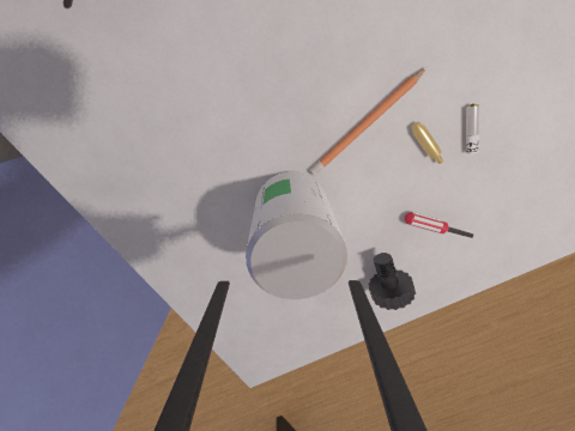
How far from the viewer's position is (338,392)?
6.181 feet

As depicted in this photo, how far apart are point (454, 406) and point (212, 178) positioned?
7.983 feet

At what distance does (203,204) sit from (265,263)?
0.13 meters

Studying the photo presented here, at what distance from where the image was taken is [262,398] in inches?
74.47

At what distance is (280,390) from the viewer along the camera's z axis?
1.87 meters

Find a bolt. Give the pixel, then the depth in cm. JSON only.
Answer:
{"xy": [391, 284], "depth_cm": 31.6}

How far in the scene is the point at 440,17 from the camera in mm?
245

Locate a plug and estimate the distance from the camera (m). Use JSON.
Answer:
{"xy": [427, 141], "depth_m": 0.275}

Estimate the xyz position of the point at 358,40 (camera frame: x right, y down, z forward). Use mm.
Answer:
(60, -148, 250)

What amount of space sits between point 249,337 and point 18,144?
1.078ft

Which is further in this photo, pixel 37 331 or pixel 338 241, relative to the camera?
pixel 37 331

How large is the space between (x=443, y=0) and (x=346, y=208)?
194 millimetres

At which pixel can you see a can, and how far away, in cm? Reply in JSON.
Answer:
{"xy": [295, 238], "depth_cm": 20.2}

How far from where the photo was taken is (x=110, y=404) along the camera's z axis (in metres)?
0.55

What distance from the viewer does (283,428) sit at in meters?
1.91

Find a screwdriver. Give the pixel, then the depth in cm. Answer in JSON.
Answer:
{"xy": [433, 224], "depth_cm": 31.0}

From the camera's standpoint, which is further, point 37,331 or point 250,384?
point 37,331

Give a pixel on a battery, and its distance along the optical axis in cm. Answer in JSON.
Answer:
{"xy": [472, 128], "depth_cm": 27.4}

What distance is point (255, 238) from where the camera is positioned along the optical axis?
0.20 meters

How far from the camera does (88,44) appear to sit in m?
0.24

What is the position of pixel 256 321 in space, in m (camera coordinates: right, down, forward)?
(-0.040, 0.137, 0.377)

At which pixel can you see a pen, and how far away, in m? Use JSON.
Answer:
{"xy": [367, 122], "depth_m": 0.270}
